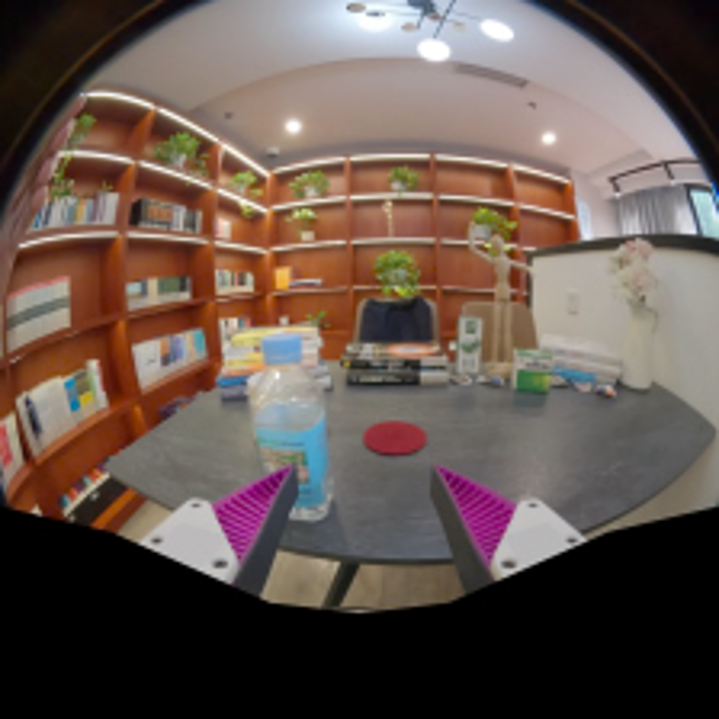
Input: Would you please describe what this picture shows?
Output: A fisheye view shows a two-fingered gripper in front of a dark grey table with a plastic bottle, a round red mat, books and a wooden figure on it, with wooden bookshelves and green plants behind.
Input: please estimate depth for the red round coaster near (396, 438)
(in metres)
Output: About 0.37 m
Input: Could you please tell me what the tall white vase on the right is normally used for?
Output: It is normally used for holding and displaying flowers.
Input: Tell me the distance from the viewpoint to the grey table near (515, 450). (in metres)
Output: About 0.31 m
